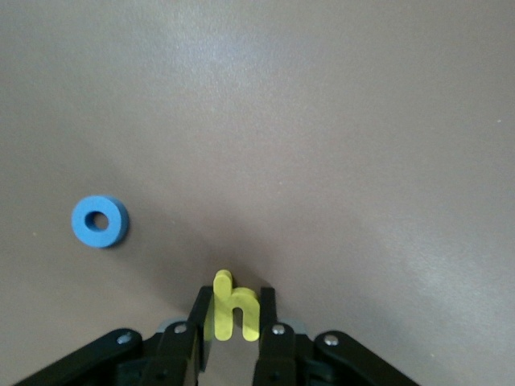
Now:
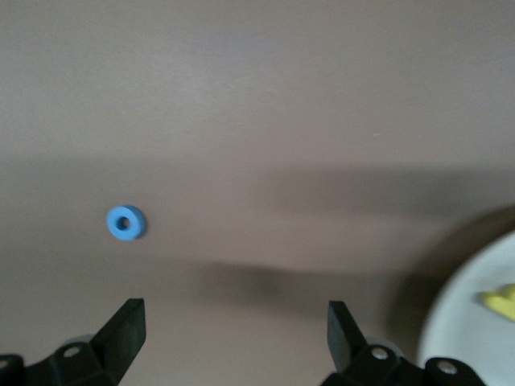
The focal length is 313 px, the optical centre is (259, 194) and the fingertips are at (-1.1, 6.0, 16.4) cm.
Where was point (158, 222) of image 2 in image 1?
[142, 234]
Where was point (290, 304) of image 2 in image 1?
out of view
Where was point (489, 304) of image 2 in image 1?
out of view
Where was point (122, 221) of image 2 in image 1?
[95, 218]
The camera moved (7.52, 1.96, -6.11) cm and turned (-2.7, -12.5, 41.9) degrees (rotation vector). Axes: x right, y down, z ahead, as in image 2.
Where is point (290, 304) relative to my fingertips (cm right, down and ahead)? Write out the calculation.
In image 1: out of view, so can't triangulate
Depth ≈ 22.1 cm
Right of the camera = (x − centre x) × depth / focal length = (290 − 259) × 22.1 / 313 = 2.2 cm
Down from the camera = (y − centre y) × depth / focal length = (304 − 194) × 22.1 / 313 = 7.8 cm
From the fingertips = (right, down, depth) − fingertips = (2.2, 7.8, 22.1) − (-1.1, 6.0, 16.4) = (3.3, 1.8, 5.7) cm
Between the fingers? no
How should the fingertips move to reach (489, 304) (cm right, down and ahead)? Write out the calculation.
In image 1: out of view, so can't triangulate
Depth ≈ 19.3 cm
Right of the camera ≈ 14.4 cm
Down from the camera ≈ 6.9 cm
From the fingertips = (right, down, depth) − fingertips = (14.4, 6.9, 19.3) − (-1.1, 6.0, 16.4) = (15.5, 0.9, 2.9) cm
Between the fingers? no
